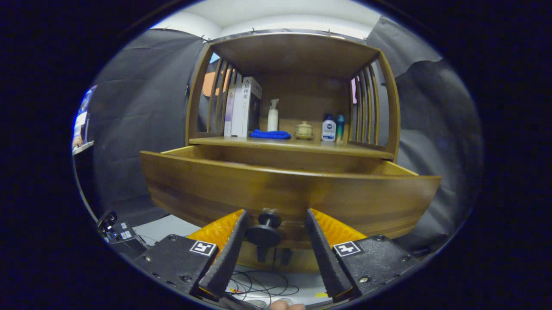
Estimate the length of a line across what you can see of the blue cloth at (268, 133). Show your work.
Physical size ~ 14.2 cm
Edge pixels: (251, 133), (290, 135)
Size in the image = sqrt((290 - 251)**2 + (135 - 133)**2) = 39 px
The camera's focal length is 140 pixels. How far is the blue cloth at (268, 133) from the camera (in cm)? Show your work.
Distance from the camera = focal length * physical size / size in the image = 140 * 14.2 / 39 = 51.0 cm
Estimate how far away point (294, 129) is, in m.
0.612
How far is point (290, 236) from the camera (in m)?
0.156
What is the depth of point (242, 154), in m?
0.426
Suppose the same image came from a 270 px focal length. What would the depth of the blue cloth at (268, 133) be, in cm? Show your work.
Distance from the camera = focal length * physical size / size in the image = 270 * 14.2 / 39 = 98.3 cm
